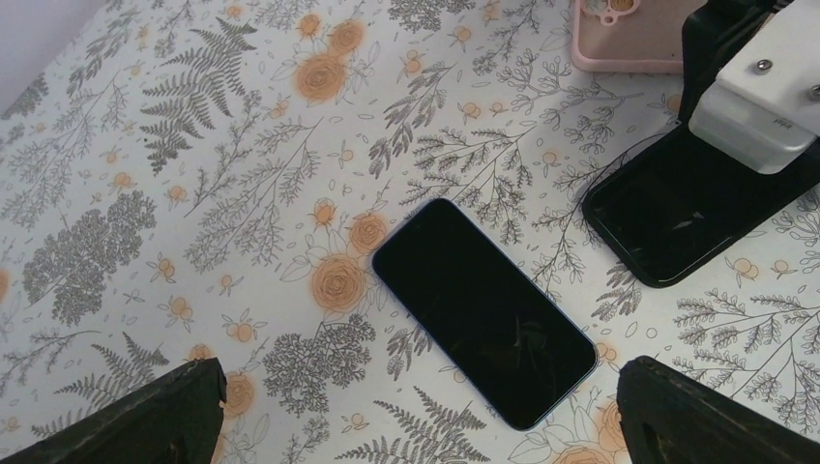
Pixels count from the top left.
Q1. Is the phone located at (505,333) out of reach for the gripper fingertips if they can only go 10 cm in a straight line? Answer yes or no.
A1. Yes

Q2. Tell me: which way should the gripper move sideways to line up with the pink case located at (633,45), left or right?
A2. Right

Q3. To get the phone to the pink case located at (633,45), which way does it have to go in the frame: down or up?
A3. Up

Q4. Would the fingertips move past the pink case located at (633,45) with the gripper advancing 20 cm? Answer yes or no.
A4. No

